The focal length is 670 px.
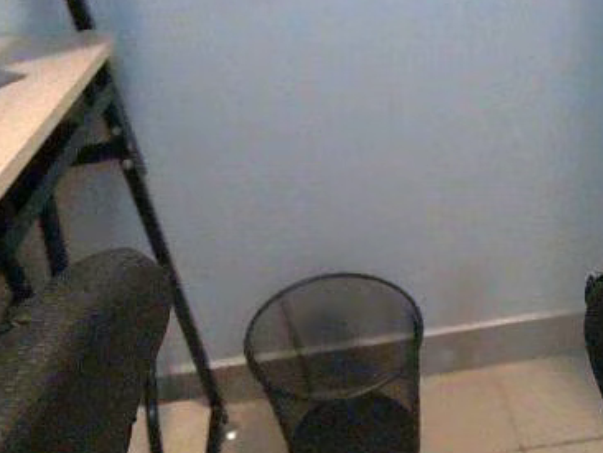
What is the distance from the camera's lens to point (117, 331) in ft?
0.27

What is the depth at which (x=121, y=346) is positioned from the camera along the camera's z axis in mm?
83

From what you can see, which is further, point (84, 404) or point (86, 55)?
point (86, 55)

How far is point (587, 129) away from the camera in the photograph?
0.96m

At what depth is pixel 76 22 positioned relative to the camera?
843mm

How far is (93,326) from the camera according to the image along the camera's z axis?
76 mm

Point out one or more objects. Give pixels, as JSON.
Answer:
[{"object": "wastebasket", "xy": [338, 386]}]

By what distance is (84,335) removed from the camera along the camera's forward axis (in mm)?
75

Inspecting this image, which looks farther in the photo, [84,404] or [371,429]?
[371,429]

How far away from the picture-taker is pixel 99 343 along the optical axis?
77 millimetres

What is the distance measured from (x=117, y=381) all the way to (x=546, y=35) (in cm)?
93.1

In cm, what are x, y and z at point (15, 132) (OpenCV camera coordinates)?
(-24.9, -8.2, 59.9)

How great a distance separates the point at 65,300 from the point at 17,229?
1.778ft

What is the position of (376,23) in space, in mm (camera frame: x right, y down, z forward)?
(99, -265, 887)

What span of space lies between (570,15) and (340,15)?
1.009ft

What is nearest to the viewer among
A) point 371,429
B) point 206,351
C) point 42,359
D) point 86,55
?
point 42,359

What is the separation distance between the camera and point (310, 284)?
107.4 cm

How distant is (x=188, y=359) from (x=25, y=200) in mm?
600
